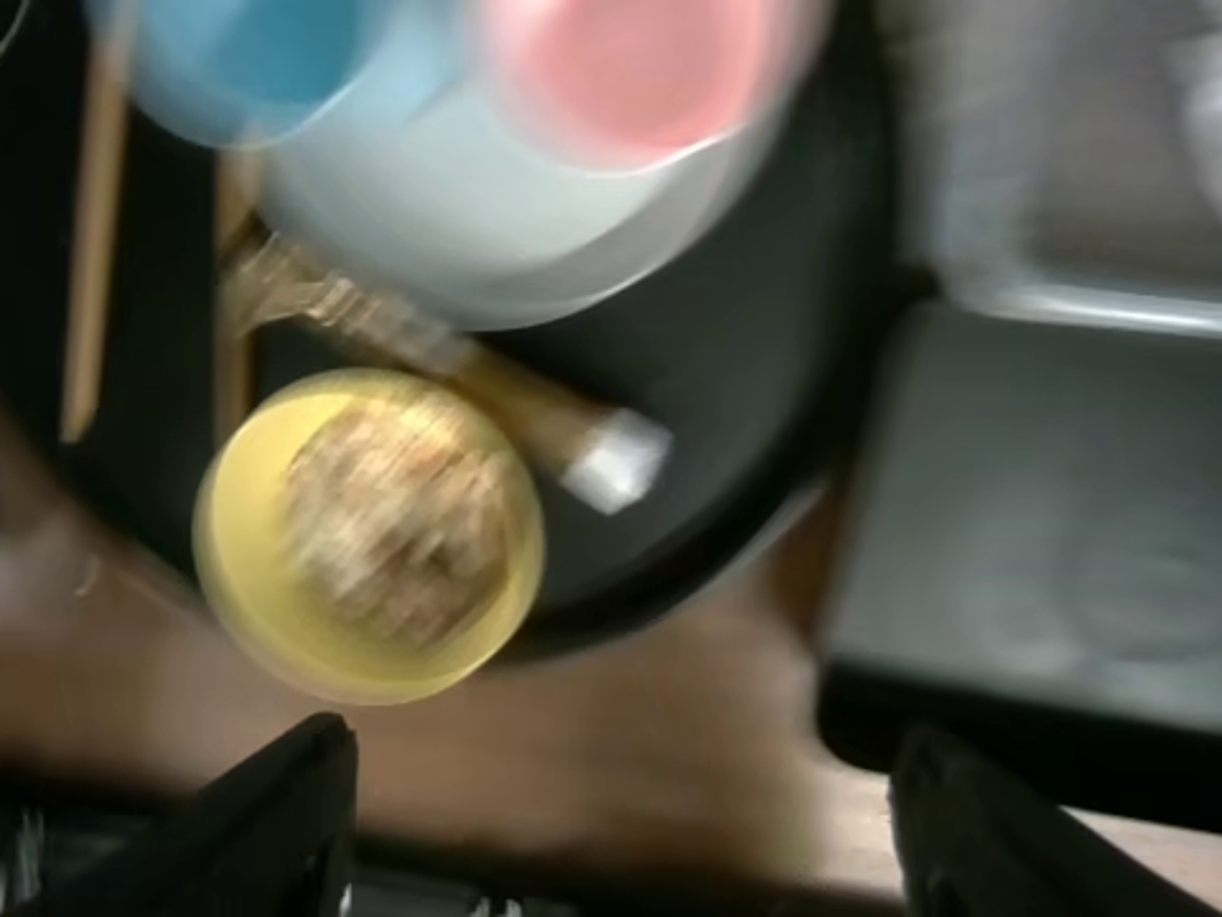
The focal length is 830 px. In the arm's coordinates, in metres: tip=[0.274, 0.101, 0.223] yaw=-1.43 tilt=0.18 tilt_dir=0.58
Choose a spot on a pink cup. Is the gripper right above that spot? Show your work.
Pink cup: at (635, 75)
Going straight down, the gripper lands at: (668, 385)
Gap right in the picture ≈ -0.008 m
Gap up in the picture ≈ 0.097 m
Picture right, in the arm's axes = (cos(yaw), sin(yaw)) = (cos(-1.43), sin(-1.43)) = (0.140, -0.990)
Picture up, in the arm's axes = (-sin(yaw), cos(yaw)) = (0.990, 0.140)
Move = gap right · picture right + gap up · picture up = -0.008 · (0.140, -0.990) + 0.097 · (0.990, 0.140) = (0.095, 0.022) m
New position = tip + move = (0.274, 0.101) + (0.095, 0.022) = (0.369, 0.123) m
Distance to move = √(0.095² + 0.022²) = 0.098 m
Lined up (within 0.02 m)? 0.098 ≥ 0.02, so no
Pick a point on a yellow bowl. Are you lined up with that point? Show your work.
Yellow bowl: at (347, 666)
Going straight down, the gripper lands at: (668, 385)
Gap right in the picture ≈ -0.122 m
Gap up in the picture ≈ -0.107 m
Picture right, in the arm's axes = (cos(yaw), sin(yaw)) = (cos(-1.43), sin(-1.43)) = (0.140, -0.990)
Picture up, in the arm's axes = (-sin(yaw), cos(yaw)) = (0.990, 0.140)
Move = gap right · picture right + gap up · picture up = -0.122 · (0.140, -0.990) + (-0.107) · (0.990, 0.140) = (-0.123, 0.106) m
New position = tip + move = (0.274, 0.101) + (-0.123, 0.106) = (0.151, 0.207) m
Distance to move = √((-0.123)² + 0.106²) = 0.162 m
Lined up (within 0.02 m)? 0.162 ≥ 0.02, so no
